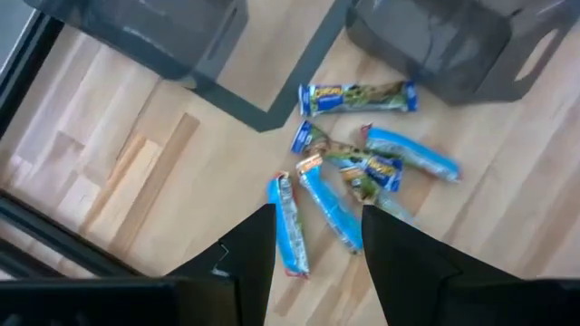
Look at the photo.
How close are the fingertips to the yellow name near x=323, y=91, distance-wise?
25.0 cm, roughly.
